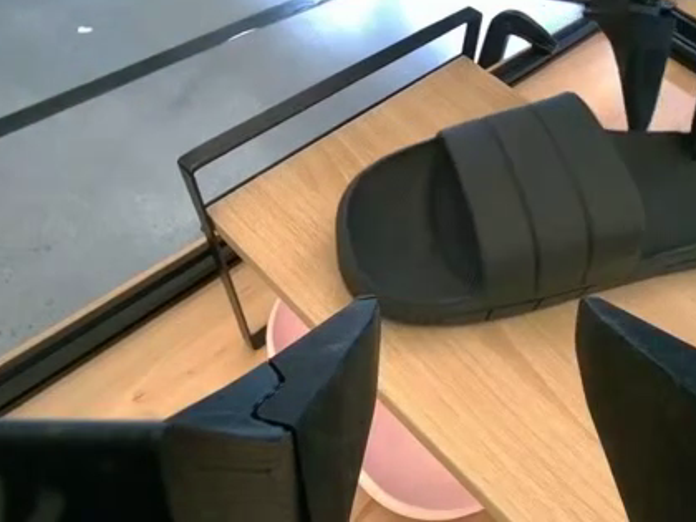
> To fix the centring error on the black slide seen at x=536, y=209, should the camera be rotated left or right?
(A) right (B) left
A
> Turn the picture a quarter turn counterclockwise: would the soft-looking pink slide seen at x=406, y=481 be below or above the black slide seen at x=536, y=209?
(A) below (B) above
A
> If the robot collected items in top-down order as shown in the photo, which of the soft-looking pink slide seen at x=406, y=481 or the black slide seen at x=536, y=209 would be collected later?
(A) the black slide (B) the soft-looking pink slide
B
